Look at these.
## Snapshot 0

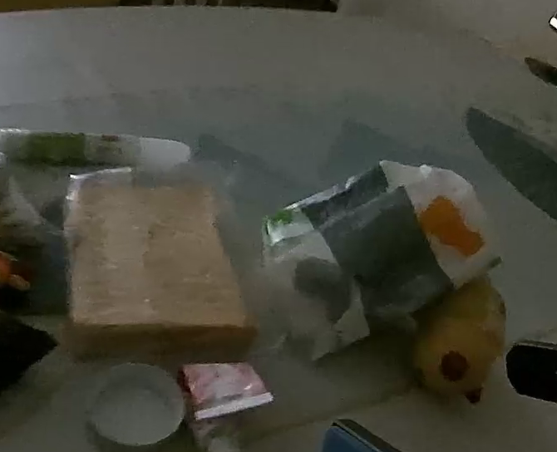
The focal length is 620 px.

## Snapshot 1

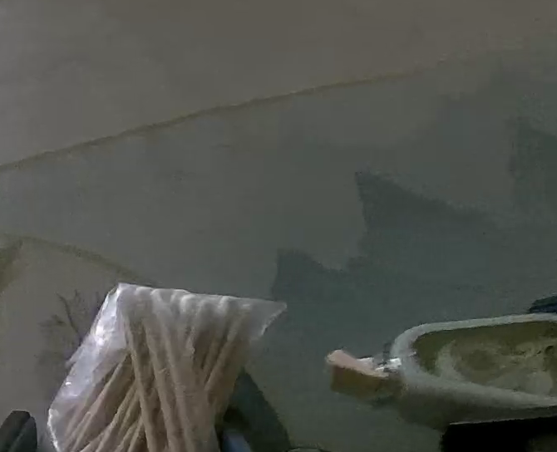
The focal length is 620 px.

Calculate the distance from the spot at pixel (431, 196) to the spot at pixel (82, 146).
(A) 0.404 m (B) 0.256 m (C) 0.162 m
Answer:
C
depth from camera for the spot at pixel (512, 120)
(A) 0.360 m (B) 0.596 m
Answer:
A
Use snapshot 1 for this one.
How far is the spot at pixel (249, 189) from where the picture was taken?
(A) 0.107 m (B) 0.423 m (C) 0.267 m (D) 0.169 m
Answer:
C
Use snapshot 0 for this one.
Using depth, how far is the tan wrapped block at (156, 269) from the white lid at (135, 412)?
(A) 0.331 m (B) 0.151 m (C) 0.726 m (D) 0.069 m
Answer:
D
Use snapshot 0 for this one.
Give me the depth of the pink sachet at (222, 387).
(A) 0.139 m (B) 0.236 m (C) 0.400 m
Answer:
B
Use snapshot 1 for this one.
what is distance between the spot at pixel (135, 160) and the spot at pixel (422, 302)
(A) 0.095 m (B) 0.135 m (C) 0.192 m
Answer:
B
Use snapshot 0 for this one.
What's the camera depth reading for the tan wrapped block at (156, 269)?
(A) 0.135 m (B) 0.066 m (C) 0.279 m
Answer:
C
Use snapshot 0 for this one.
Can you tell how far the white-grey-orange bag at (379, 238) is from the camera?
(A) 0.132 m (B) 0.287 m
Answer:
B
